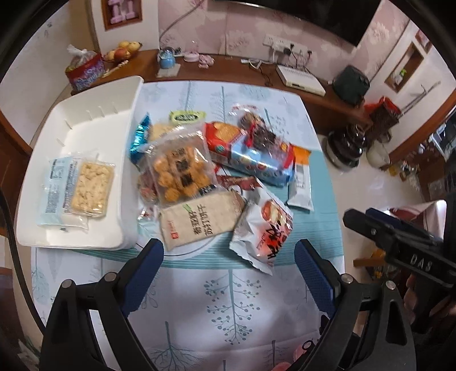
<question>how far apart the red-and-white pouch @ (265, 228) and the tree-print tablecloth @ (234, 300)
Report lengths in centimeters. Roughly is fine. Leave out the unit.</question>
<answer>12</answer>
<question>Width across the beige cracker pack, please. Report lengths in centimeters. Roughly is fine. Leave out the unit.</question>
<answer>6</answer>
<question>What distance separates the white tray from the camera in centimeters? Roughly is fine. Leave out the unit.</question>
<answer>30</answer>
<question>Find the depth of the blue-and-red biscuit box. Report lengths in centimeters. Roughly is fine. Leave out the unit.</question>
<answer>27</answer>
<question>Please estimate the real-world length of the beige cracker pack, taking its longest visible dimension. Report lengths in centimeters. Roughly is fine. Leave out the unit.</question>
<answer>13</answer>
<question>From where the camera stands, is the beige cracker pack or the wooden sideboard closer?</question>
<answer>beige cracker pack</answer>
